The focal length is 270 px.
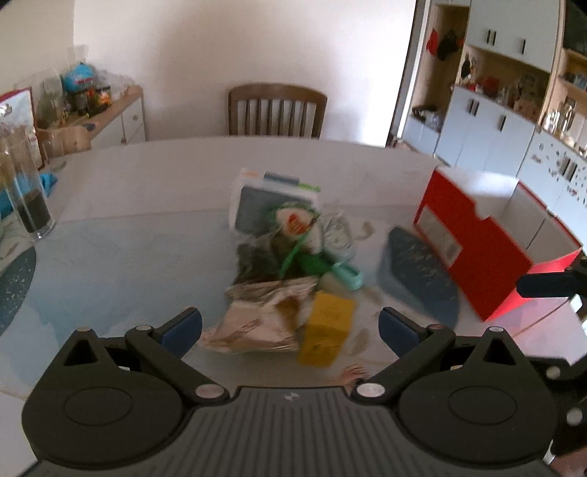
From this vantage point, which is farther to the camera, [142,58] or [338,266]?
[142,58]

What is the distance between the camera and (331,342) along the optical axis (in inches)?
8.02

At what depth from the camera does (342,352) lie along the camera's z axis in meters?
0.25

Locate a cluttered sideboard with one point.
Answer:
(109,109)

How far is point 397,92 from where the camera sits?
1.25m

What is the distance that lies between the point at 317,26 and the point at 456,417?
1.38 meters

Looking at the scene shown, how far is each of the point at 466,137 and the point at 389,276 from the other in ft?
8.17

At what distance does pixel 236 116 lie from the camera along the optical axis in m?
1.14

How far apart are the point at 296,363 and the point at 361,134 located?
4.672 feet

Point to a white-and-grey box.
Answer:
[271,205]

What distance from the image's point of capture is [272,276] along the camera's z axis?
0.902 ft

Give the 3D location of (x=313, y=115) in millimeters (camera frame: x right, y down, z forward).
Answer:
(107, -622, 1220)

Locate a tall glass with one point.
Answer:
[27,194]

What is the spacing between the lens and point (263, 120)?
1.22m

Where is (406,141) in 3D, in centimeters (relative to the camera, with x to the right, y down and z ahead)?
(137.8, -123.8, 293.4)

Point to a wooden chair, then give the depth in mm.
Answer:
(277, 109), 1202 mm

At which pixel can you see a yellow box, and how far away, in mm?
[325,334], 197 mm

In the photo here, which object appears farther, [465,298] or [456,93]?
[456,93]

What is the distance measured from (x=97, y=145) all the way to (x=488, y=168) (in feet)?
8.53

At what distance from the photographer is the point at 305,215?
289mm

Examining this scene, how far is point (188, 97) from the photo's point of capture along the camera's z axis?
1.07 m

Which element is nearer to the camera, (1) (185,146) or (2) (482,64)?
(1) (185,146)

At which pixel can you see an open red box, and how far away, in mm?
(473, 239), 296 mm
